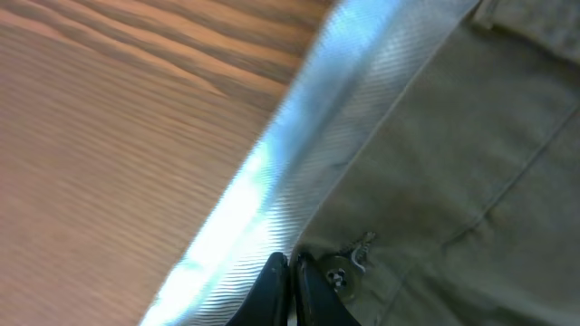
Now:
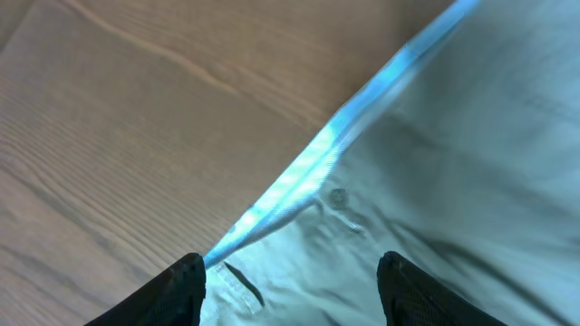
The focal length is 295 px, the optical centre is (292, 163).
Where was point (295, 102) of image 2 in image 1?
[171, 25]
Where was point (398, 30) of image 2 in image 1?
out of view
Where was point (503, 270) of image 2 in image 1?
out of view
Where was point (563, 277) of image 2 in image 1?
out of view
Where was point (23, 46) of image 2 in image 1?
out of view
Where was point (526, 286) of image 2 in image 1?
out of view
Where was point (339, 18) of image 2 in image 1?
out of view
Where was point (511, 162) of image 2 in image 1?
out of view
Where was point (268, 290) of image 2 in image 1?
out of view
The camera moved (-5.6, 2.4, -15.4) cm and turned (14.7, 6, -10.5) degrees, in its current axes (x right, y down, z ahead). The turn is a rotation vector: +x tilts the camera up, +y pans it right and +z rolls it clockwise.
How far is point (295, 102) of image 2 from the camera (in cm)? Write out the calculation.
Match in image 1: (171, 25)
Lens distortion: small
Corrected for the turn = (171, 25) rotated by (-14.7, -6, 10.5) degrees = (166, 84)
Disparity in x = 166 − 295 = -129 px
Pixels from centre = 166 − 292 = -126 px
Depth = (focal length × move right − pixels from centre × move ahead) ÷ disparity = (295 × (-5.6) − (-126) × (-15.4)) ÷ (-129) = (-1652 − 1940.4) ÷ (-129) = -3592.4 ÷ (-129) = 27.8 cm
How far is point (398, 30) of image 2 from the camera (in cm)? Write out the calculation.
Match in image 1: out of view, so can't triangulate
Depth ≈ 27.2 cm
